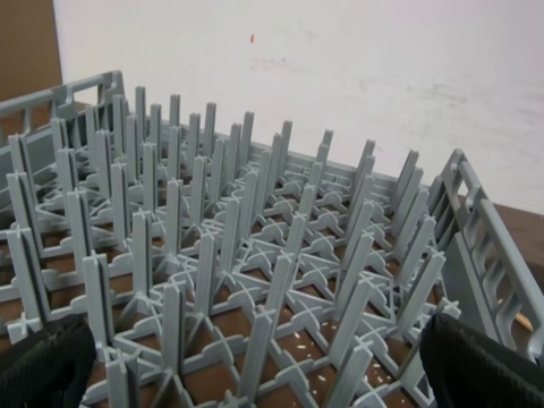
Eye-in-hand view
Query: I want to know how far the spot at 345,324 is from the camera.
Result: about 25.4 cm
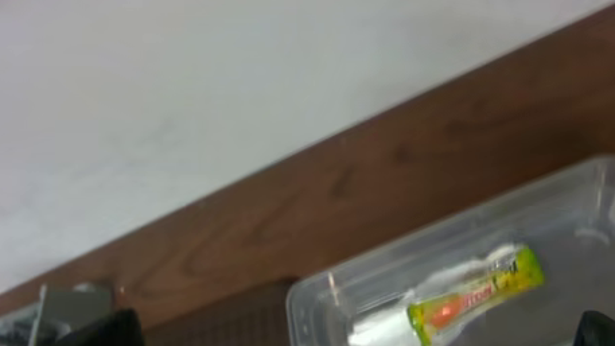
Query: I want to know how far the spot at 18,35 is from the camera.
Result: about 46.1 cm
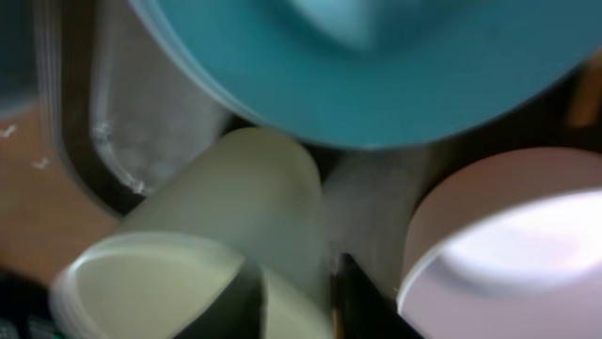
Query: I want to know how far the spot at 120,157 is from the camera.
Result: about 16.5 cm
